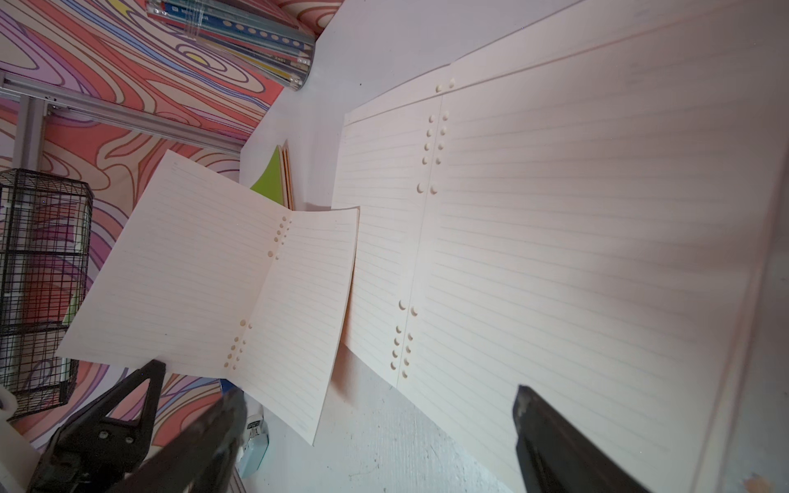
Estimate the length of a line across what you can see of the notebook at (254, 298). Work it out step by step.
Real span ≈ 24.9 cm
Endpoints: (112, 249), (341, 329)
Span in the image = √((341 − 112)² + (329 − 249)²) = 243 px
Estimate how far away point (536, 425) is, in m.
0.08
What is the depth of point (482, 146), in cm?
17.9
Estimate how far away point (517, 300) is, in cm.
15.5
